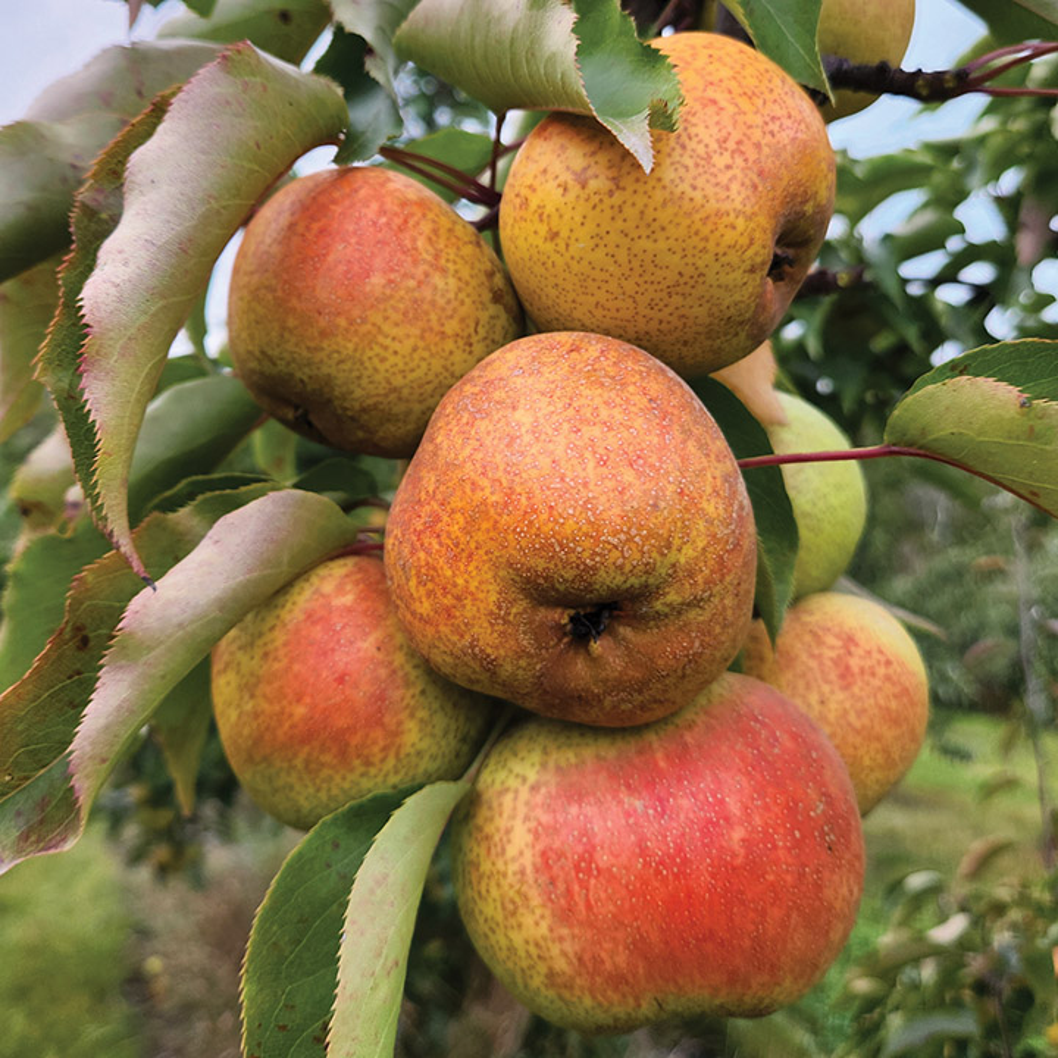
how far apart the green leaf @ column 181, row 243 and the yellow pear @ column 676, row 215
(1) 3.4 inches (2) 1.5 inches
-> 1
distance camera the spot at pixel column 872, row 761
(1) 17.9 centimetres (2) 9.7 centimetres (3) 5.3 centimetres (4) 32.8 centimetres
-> 4
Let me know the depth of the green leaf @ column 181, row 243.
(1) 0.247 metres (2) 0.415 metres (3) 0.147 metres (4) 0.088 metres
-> 1
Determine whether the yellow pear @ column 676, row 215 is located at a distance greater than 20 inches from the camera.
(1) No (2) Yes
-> 1
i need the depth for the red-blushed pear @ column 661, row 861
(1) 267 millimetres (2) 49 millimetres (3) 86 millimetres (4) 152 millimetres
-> 1
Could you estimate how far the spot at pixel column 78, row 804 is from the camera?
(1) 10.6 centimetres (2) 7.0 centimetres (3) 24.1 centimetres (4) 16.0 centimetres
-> 3
